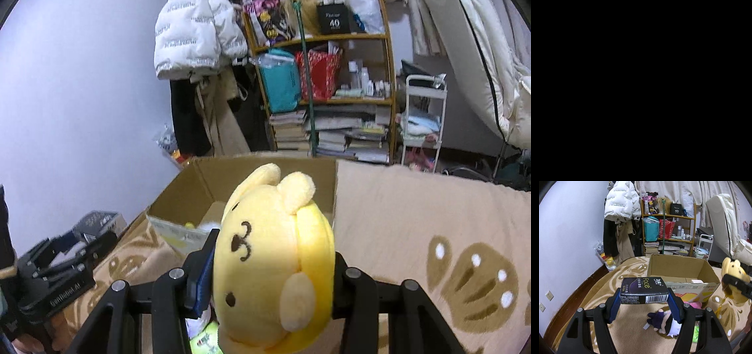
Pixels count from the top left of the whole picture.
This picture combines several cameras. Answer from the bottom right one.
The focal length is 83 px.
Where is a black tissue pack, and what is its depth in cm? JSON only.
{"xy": [644, 290], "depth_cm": 10.3}
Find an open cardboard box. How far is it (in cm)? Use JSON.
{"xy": [685, 284], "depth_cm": 19.0}
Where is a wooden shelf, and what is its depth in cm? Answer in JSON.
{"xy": [678, 240], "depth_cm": 96.9}
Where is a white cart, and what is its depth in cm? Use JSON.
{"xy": [703, 247], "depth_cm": 92.6}
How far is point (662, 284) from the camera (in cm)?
11.6
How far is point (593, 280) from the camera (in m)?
1.020
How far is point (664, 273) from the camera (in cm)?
35.9
